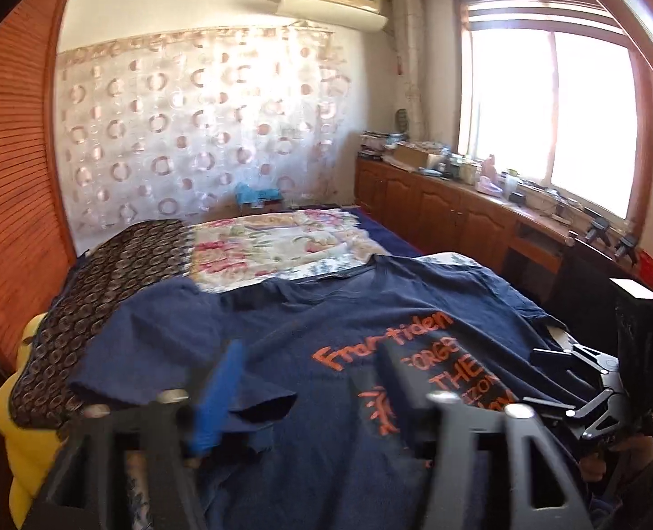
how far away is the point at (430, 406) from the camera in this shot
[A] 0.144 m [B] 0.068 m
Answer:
B
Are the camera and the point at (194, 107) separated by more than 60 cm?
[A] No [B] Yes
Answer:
B
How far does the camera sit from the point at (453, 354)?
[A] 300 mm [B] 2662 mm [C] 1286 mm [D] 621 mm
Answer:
A
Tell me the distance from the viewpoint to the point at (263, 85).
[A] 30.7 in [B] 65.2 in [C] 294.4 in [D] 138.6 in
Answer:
B
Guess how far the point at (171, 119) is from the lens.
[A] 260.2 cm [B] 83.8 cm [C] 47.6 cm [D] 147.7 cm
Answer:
D
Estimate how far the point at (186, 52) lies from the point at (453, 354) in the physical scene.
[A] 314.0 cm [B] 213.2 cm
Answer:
B
